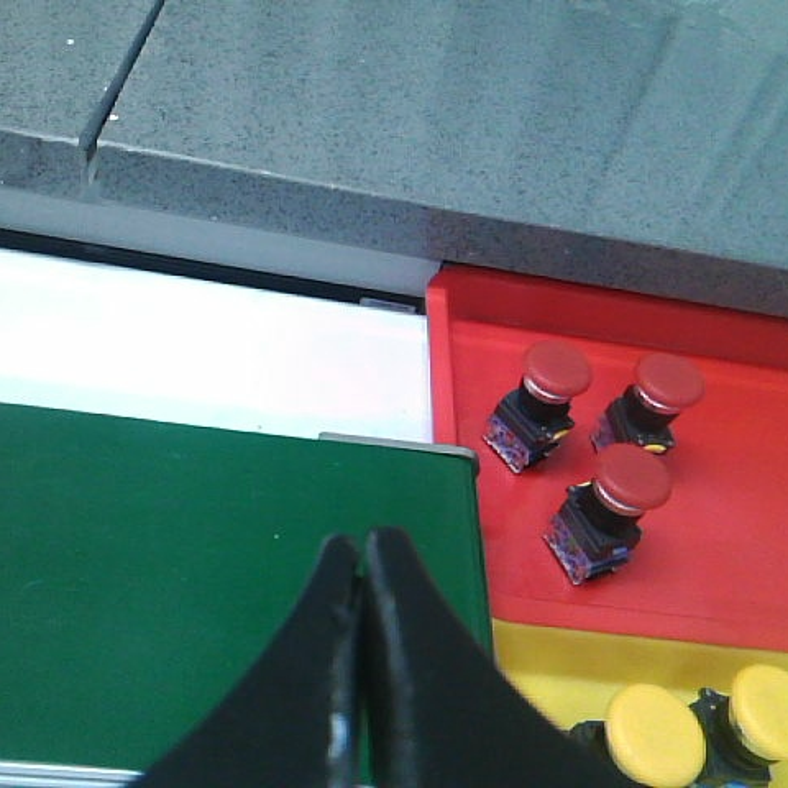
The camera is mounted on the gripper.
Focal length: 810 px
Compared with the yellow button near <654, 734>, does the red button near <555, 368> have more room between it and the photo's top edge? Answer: no
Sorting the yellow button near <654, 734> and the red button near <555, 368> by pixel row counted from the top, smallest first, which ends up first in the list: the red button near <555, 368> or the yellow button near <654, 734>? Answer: the red button
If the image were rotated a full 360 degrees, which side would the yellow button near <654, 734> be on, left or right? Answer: right
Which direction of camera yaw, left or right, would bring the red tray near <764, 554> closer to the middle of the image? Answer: right
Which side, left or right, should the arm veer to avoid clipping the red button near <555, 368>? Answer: left
